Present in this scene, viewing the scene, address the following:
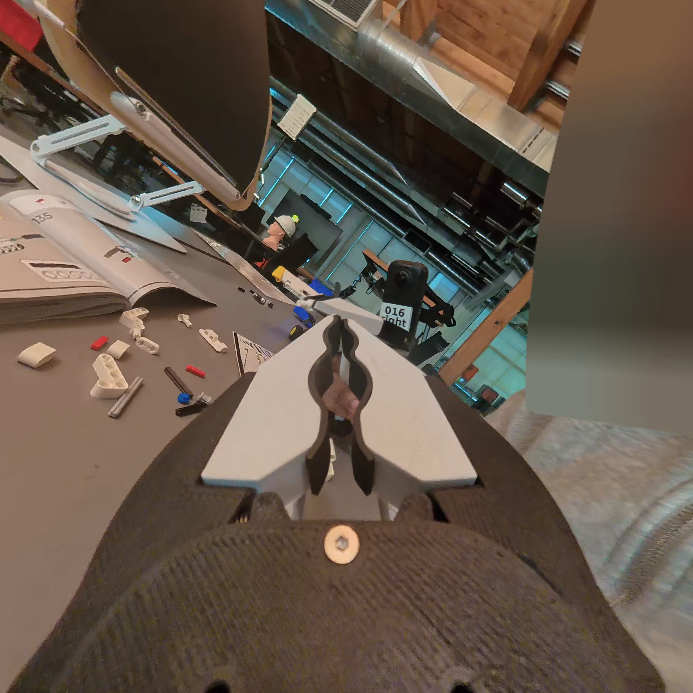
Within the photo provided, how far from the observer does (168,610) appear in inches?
1.69

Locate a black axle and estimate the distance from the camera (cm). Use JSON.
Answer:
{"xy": [178, 380], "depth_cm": 21.2}

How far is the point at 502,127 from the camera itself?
2.38 meters

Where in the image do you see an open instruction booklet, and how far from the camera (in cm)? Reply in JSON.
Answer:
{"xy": [75, 270], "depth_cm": 20.2}

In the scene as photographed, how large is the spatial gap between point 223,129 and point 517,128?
288.0 centimetres

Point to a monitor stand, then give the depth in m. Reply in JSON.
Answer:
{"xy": [112, 203], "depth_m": 0.431}

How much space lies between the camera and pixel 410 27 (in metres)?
2.67

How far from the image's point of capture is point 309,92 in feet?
15.83

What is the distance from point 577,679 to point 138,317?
0.29 m

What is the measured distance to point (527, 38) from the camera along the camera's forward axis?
8.047 ft

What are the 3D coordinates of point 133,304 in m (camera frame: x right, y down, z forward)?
(-0.178, -0.036, 0.244)

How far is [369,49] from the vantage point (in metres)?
2.55

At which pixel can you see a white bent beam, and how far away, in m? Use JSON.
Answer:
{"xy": [108, 376], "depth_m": 0.167}

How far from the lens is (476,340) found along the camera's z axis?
2.96 meters

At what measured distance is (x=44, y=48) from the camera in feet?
4.66

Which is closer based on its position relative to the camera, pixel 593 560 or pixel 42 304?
pixel 42 304

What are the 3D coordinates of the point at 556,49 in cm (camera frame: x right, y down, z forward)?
(160.5, -227.4, 222.7)

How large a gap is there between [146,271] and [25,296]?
0.378ft

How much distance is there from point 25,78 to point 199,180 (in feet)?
14.88

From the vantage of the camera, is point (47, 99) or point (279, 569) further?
point (47, 99)

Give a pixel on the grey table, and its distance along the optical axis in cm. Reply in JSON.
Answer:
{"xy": [55, 468], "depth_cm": 11.9}

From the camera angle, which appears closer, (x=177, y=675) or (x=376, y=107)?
(x=177, y=675)
